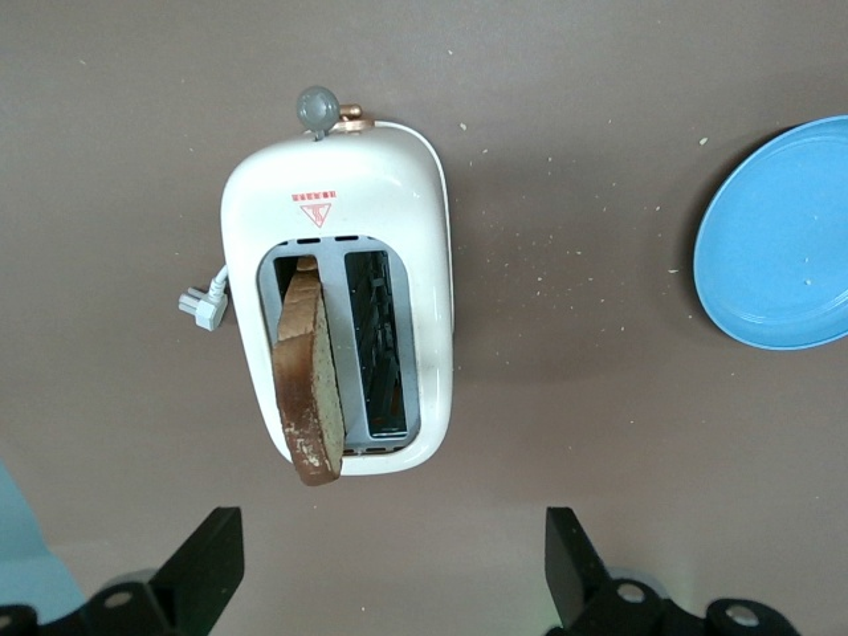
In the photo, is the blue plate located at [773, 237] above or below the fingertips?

In the photo, the blue plate located at [773, 237] is above the fingertips.

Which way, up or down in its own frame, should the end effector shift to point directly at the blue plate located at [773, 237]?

You'd move up.

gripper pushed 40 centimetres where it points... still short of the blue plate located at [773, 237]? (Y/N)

N

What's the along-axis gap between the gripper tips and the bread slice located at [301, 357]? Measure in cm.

9.6 centimetres.

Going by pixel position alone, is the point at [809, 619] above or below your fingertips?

In the photo, the point at [809, 619] is below the fingertips.

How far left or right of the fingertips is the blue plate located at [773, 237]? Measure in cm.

Close to 30.9 centimetres right.

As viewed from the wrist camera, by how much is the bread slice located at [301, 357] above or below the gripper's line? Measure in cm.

3.7 centimetres up relative to the gripper axis.

